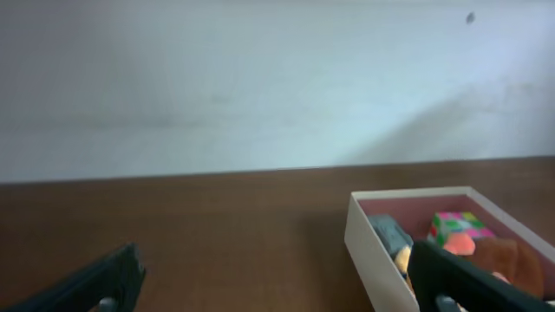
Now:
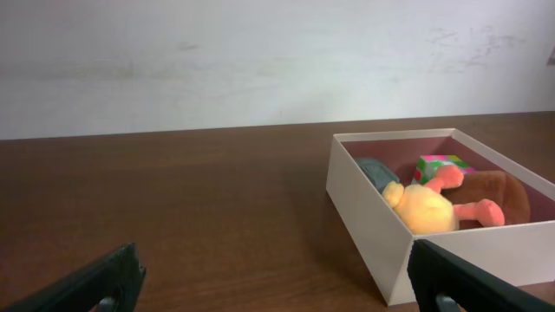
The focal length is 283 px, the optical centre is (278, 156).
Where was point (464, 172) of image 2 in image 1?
[477, 236]
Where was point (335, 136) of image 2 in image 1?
[352, 194]
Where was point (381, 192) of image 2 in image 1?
[393, 258]
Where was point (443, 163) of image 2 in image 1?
[458, 223]
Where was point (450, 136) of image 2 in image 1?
[465, 194]
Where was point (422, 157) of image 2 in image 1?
[438, 214]
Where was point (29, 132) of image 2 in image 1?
[79, 172]
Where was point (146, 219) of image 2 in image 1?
[179, 266]
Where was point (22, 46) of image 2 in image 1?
[82, 101]
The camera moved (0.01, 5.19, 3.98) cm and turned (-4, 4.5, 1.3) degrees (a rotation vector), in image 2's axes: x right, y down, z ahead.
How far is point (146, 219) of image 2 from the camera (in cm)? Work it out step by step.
In image 1: (179, 266)
Lens distortion: small
Corrected for the turn = (179, 266) rotated by (4, -4.5, -1.3) degrees = (158, 249)
Parallax in y = 249 - 219 = 30 px
Pixels from centre = 249 - 156 = 93 px
Depth = (focal length * move down - pixels from centre * move ahead) / parallax = (283 * 5.19 - 93 * 3.98) / 30 = (1468.77 - 370.14) / 30 = 1098.63 / 30 = 36.6 cm
